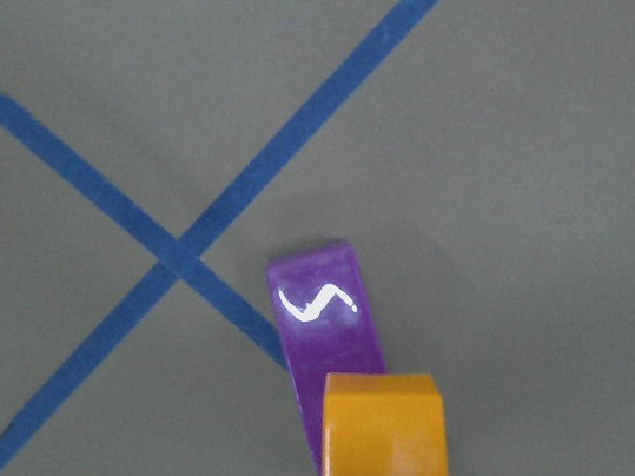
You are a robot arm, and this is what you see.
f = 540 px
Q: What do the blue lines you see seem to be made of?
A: Probably adhesive tape
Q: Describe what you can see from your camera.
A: I see a plain grey surface with two blue strips crossing on the left side. A glossy purple block-like object lies near the middle, with a bright zigzag highlight on it. A smooth orange block-like object is at the bottom edge, overlapping the purple one in my view.
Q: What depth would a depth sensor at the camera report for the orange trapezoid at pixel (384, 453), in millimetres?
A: 136
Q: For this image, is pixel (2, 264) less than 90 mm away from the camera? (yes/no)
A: no
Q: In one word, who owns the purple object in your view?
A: Unknown
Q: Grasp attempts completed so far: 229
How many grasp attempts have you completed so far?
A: 229 grasp attempts
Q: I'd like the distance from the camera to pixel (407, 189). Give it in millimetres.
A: 200
